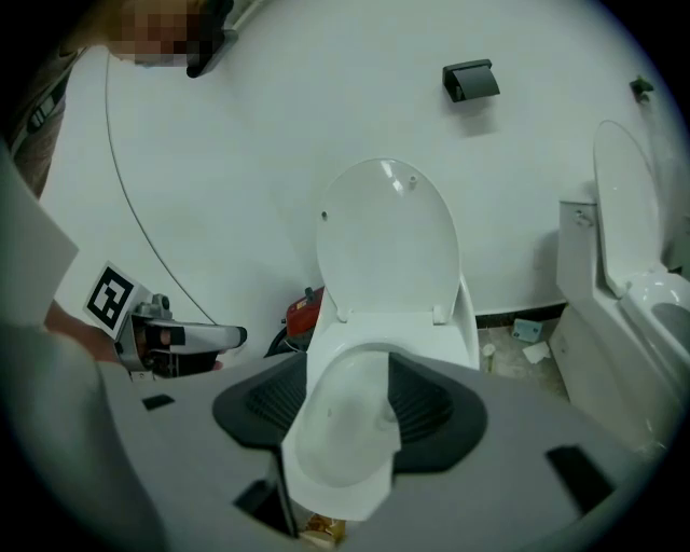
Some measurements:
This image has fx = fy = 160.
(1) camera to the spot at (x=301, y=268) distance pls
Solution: Estimated at 1049 millimeters.
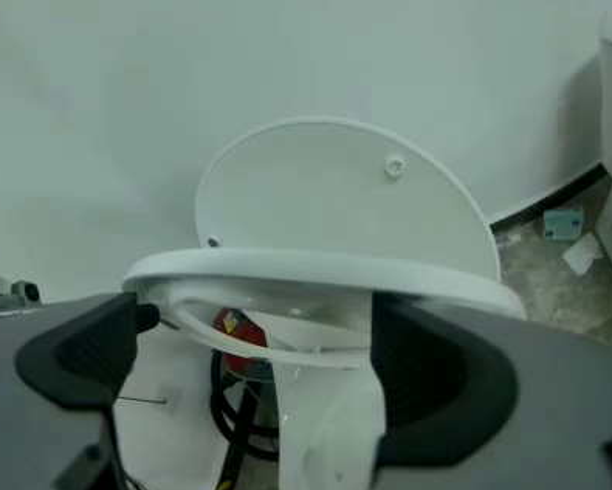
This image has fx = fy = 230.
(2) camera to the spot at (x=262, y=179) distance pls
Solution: Estimated at 225 millimeters.
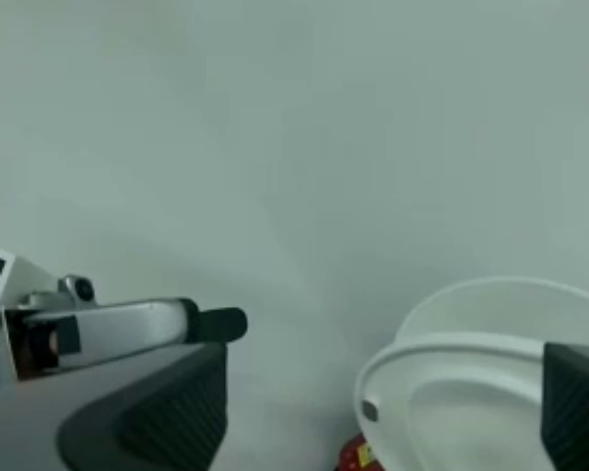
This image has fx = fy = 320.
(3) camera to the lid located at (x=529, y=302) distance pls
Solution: Estimated at 235 millimeters.
